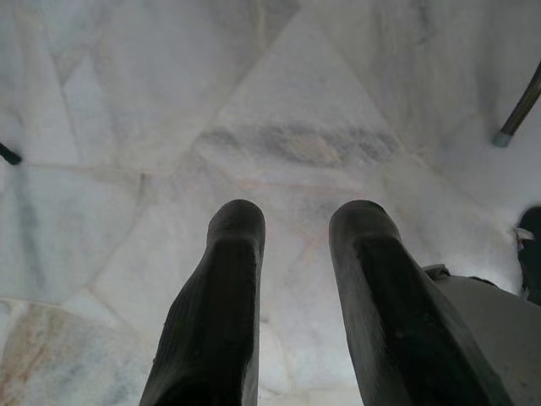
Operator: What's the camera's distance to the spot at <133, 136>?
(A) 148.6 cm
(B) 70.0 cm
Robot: (B)
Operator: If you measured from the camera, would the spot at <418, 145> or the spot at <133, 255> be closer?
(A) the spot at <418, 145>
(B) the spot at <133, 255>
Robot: (A)
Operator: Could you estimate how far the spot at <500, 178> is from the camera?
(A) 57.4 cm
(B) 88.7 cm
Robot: (A)
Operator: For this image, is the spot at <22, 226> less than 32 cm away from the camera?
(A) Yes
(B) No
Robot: (B)
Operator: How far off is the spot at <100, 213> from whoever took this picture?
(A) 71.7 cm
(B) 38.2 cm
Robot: (A)
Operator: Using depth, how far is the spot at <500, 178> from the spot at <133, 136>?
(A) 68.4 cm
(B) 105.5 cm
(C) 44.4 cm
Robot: (A)
